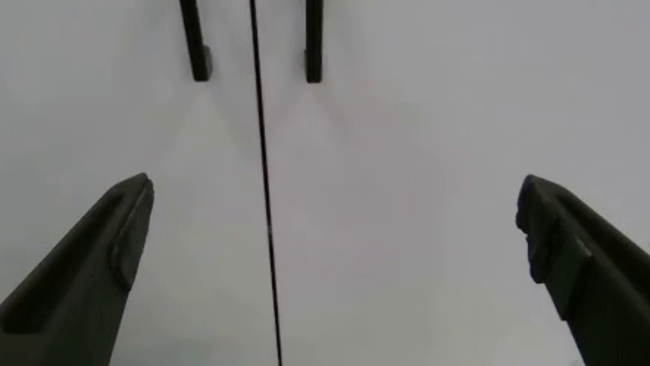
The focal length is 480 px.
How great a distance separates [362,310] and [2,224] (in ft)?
1.173

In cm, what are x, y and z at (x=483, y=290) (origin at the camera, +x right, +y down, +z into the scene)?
(15.7, 10.7, 48.3)

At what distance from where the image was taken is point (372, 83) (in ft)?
1.187

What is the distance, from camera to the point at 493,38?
13.69 inches

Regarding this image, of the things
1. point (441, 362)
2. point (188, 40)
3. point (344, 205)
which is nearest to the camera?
point (188, 40)

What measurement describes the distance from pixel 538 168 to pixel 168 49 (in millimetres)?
307

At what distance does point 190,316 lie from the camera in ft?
1.679

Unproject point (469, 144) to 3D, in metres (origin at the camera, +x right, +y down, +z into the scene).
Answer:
(0.116, -0.030, 0.393)

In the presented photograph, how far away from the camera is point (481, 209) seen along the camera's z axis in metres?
0.429

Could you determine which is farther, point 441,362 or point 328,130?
point 441,362

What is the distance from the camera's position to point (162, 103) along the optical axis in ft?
1.205

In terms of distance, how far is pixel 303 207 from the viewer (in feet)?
1.385

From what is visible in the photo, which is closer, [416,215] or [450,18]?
[450,18]

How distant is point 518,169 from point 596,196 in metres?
0.080

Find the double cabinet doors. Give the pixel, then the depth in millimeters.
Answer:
(263,158), 401 millimeters

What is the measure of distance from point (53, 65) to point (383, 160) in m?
0.260

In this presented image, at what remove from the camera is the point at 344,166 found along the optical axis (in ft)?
1.314

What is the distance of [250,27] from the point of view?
336 millimetres
